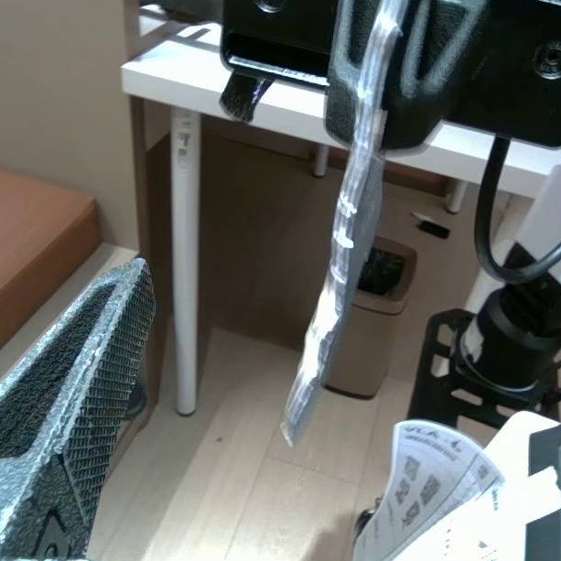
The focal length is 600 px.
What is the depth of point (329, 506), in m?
1.149
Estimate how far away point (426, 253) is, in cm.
186.2
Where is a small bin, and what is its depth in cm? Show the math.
Position in the image: (361, 359)
Edge pixels: (350, 396), (400, 244)
Span in pixels = √((400 - 350)² + (396 - 244)²) = 160 px
Physical span ≈ 35.5 cm
Distance from the camera = focal length · physical span / span in pixels = 600 · 35.5 / 160 = 133.1 cm
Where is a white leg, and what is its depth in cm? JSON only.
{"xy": [187, 121], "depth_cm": 80.0}
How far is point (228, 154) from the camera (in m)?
2.003
